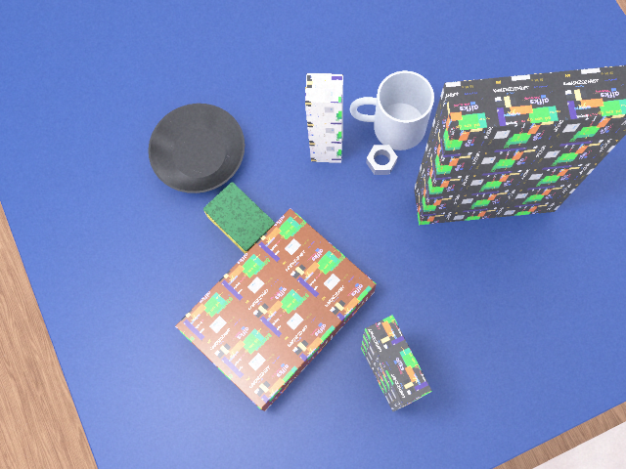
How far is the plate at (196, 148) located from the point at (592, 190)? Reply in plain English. roughly 57.9 centimetres
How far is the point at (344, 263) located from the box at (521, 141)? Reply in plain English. roughly 30.1 centimetres
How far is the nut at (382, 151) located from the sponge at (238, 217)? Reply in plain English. roughly 23.2 centimetres
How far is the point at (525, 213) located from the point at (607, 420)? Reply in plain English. roughly 86.9 centimetres
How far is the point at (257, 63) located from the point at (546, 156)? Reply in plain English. roughly 49.2 centimetres
